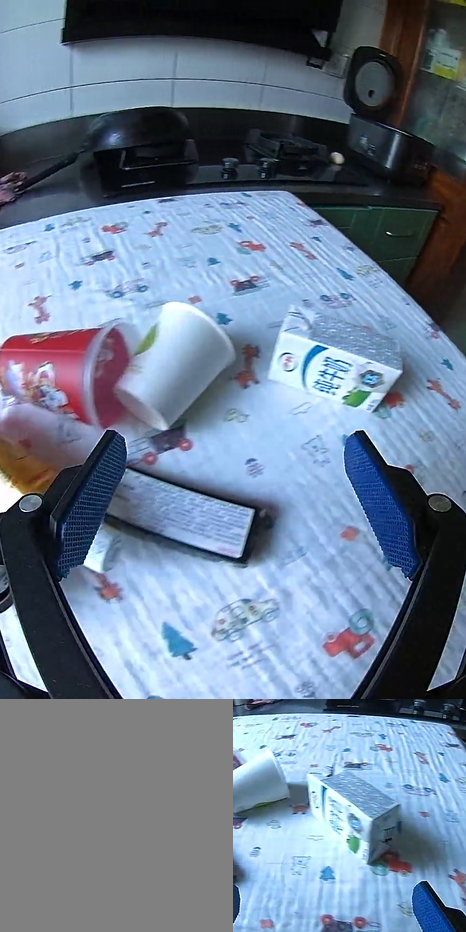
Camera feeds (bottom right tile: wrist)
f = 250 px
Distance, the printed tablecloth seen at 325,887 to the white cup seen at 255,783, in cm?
roughly 16.1 centimetres
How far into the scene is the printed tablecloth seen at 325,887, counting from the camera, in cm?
24.4 centimetres or so.
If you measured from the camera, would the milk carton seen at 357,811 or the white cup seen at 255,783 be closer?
The milk carton, it seems.
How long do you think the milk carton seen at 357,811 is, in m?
Approximately 0.122 metres.
